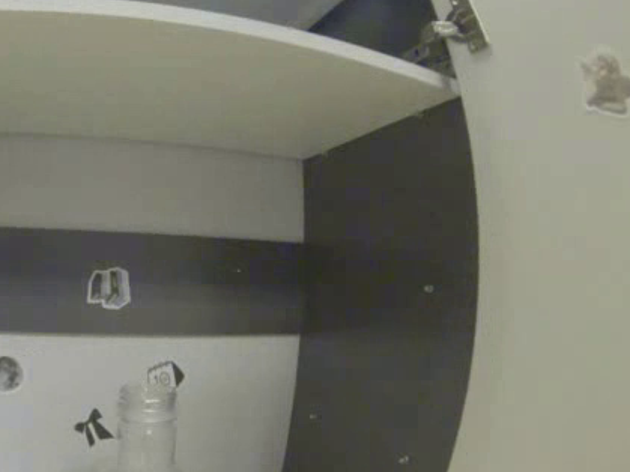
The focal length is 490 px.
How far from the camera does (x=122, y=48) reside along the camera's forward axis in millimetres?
291

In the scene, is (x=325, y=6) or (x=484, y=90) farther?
(x=325, y=6)

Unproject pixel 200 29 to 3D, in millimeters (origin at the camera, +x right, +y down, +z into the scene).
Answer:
(-60, -152, 281)

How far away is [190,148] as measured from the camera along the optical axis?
0.531m

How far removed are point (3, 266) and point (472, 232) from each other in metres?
0.436

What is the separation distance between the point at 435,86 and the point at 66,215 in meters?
0.386

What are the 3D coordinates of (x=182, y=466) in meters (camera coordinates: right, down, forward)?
(-0.132, 0.303, 0.484)

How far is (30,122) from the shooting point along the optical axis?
0.401 metres

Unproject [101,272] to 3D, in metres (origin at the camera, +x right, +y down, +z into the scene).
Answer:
(-0.219, 0.043, 0.458)

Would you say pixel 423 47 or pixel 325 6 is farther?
pixel 325 6

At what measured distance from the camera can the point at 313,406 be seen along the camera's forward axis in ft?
1.739

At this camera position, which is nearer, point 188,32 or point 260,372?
point 188,32

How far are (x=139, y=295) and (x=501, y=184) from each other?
0.373 meters

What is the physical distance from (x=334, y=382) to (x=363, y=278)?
0.130 m

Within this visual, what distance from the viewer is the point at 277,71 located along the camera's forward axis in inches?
13.80

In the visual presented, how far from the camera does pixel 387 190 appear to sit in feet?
1.532

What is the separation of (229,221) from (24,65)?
307 mm

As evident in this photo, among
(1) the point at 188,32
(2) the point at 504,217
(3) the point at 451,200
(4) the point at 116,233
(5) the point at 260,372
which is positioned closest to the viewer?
(1) the point at 188,32

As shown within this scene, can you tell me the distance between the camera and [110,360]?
45.2cm

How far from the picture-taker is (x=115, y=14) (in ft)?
0.818

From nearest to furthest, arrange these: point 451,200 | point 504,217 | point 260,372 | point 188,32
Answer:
point 188,32, point 504,217, point 451,200, point 260,372

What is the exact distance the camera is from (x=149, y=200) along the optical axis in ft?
1.634

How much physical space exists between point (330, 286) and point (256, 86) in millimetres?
264
